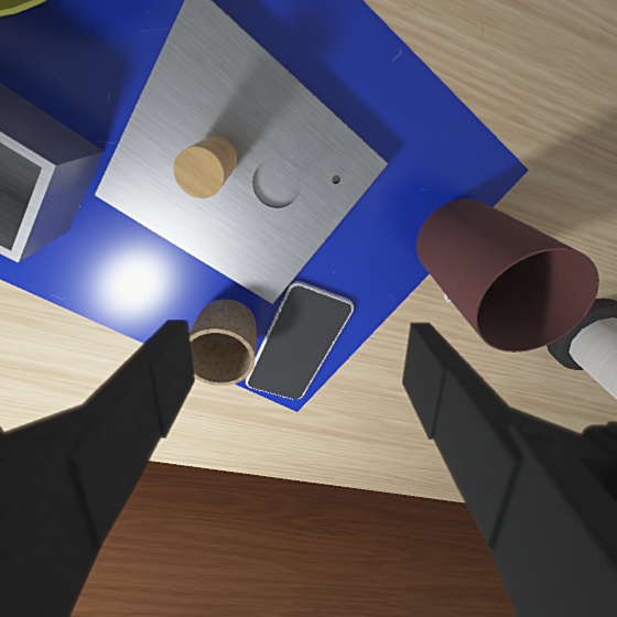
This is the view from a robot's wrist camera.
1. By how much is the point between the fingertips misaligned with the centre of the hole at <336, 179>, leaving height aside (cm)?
4.0 cm.
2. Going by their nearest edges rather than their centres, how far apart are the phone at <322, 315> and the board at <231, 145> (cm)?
0.6 cm.
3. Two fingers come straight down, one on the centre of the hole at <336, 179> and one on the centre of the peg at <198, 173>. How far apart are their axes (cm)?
9.6 cm.
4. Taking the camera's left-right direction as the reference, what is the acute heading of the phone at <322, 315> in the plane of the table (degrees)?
66 degrees.
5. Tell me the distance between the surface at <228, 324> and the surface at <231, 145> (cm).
14.8 cm.
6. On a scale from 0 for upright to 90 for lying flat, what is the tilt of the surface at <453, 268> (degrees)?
0 degrees.
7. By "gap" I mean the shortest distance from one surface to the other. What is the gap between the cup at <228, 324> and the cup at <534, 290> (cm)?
17.5 cm.
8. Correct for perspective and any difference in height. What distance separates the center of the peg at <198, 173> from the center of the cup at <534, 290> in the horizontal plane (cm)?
23.0 cm.
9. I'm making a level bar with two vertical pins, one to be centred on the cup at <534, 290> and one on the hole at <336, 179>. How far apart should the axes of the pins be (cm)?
13.6 cm.
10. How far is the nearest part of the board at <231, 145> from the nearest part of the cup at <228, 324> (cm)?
2.4 cm.
